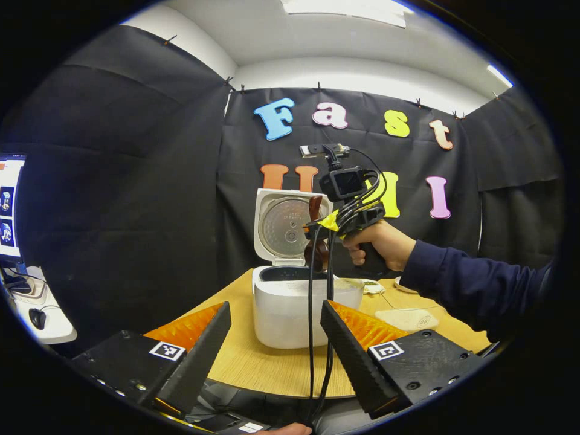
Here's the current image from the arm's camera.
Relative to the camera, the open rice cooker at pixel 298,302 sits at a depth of 11.2 in.
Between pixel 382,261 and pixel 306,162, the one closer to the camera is pixel 382,261.
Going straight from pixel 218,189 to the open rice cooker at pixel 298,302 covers 34.0 in.
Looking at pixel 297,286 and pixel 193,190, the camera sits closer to pixel 297,286.
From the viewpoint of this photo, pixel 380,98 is 38.6 in away.
